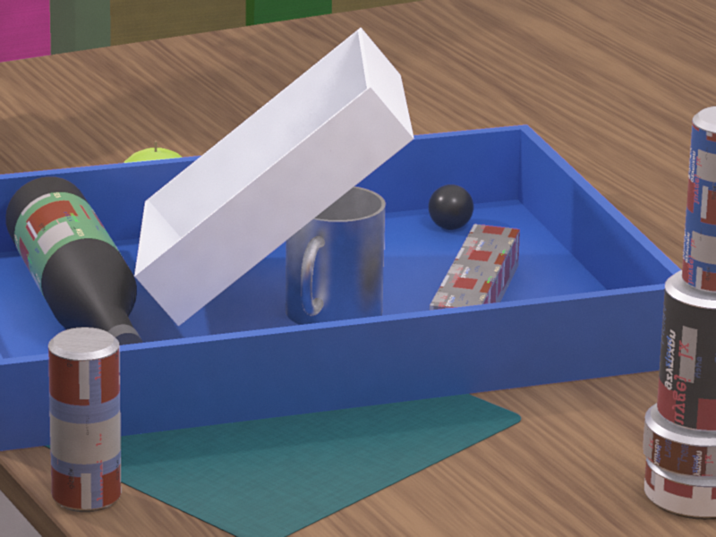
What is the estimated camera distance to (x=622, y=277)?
262.0 centimetres

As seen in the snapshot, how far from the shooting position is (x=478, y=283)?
101.27 inches

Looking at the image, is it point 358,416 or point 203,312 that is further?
point 203,312

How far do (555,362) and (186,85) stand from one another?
80.3 cm

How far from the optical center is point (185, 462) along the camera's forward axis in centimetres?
233.5

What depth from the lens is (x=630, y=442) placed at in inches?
93.93

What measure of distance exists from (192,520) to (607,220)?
0.573 meters

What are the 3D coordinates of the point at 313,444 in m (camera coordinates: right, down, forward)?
(-0.035, 0.141, 2.368)

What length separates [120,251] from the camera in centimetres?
271.7

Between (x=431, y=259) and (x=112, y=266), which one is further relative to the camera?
(x=431, y=259)

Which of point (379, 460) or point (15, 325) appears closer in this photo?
point (379, 460)

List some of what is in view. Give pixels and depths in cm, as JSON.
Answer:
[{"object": "can", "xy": [85, 419], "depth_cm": 222.1}, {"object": "bottle", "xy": [72, 258], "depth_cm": 251.5}]

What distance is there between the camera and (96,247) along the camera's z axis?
2530 mm

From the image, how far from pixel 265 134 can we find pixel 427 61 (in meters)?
0.601

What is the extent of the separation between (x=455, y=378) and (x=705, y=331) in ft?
1.000

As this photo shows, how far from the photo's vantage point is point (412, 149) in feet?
9.181

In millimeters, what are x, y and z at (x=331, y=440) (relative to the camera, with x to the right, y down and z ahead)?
(-21, 138, 2375)

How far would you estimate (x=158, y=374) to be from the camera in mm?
2364
